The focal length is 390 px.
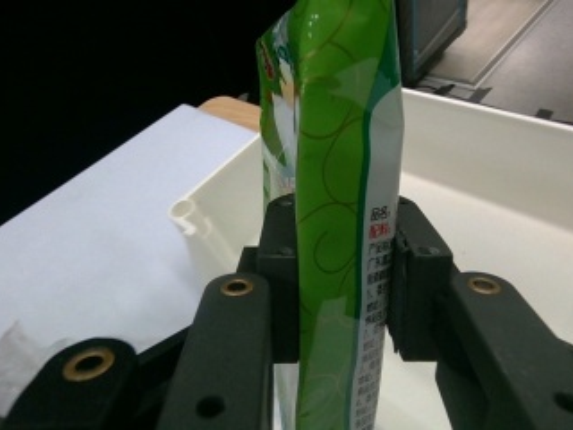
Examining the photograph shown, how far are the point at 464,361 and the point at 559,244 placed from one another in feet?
0.85

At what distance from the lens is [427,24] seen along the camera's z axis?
1507mm

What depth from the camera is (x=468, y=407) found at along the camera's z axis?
0.06 metres

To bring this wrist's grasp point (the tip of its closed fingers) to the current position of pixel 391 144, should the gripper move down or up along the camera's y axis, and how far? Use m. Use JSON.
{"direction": "up", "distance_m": 0.019}

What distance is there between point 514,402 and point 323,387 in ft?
0.15

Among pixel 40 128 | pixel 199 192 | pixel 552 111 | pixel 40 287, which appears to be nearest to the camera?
pixel 199 192

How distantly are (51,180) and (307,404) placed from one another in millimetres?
1184

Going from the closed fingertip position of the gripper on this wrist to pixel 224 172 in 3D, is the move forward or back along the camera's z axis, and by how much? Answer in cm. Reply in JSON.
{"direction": "forward", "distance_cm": 17.8}

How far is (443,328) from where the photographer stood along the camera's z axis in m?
0.07

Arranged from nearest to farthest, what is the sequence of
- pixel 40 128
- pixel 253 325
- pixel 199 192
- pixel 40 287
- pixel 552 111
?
pixel 253 325 → pixel 199 192 → pixel 40 287 → pixel 40 128 → pixel 552 111

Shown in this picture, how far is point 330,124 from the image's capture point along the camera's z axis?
0.214 ft

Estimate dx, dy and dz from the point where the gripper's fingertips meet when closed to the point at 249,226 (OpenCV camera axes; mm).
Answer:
(-48, 3, 219)

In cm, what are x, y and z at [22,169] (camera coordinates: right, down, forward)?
(-66.0, -11.5, 102.5)

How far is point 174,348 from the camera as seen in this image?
0.07 m

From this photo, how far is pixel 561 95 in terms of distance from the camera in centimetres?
136.5

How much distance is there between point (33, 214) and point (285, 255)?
464 mm

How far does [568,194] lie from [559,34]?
6.174 feet

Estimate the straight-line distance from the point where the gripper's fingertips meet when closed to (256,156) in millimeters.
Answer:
207

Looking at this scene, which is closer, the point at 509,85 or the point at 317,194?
the point at 317,194

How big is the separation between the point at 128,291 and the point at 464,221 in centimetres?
28.5

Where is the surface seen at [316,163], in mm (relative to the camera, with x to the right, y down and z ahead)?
(5, -9, 68)

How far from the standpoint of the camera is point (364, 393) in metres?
0.09

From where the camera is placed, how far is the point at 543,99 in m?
1.38

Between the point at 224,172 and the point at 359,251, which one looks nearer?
the point at 359,251

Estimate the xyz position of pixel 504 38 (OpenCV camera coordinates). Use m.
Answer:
(1.012, -0.822, 1.724)

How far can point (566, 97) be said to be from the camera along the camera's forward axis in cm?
135.2
